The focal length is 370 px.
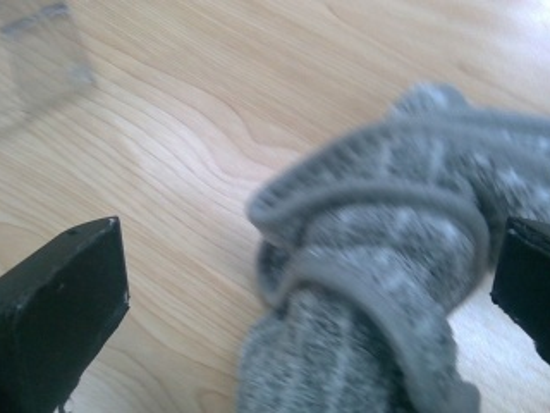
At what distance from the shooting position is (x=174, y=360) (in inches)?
6.58

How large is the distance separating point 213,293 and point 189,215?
0.043m

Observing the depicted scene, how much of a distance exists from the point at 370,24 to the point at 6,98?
0.236 metres

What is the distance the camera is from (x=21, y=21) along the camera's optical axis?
10.32 inches

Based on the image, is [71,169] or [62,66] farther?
[62,66]

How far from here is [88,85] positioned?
23.4 cm

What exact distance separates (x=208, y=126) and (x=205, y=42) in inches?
2.58

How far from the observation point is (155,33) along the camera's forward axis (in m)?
0.247

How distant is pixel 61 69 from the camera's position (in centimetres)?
24.1

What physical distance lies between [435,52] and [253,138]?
0.401ft

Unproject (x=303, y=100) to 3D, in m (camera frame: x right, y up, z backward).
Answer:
(0.017, 0.061, -0.217)

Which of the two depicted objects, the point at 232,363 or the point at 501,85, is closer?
the point at 232,363

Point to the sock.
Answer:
(401,250)

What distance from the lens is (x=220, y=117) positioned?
0.217 metres

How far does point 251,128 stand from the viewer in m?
0.212

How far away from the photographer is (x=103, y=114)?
22.4 centimetres

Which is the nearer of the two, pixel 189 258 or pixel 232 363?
pixel 232 363

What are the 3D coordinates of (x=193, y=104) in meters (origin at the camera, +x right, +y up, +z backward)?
(-0.048, 0.061, -0.222)
